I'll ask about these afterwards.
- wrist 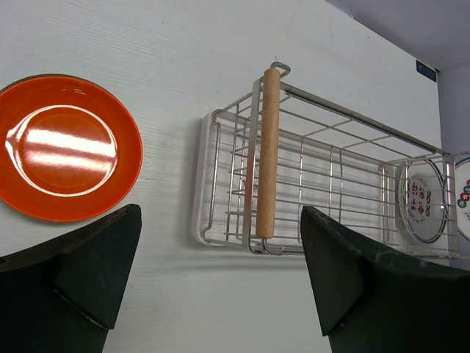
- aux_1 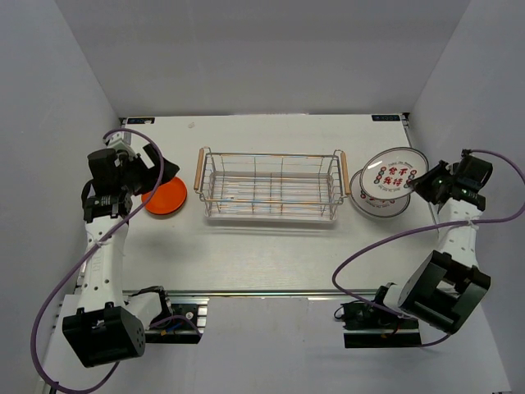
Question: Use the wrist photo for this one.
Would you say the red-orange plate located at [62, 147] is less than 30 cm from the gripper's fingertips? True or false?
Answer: true

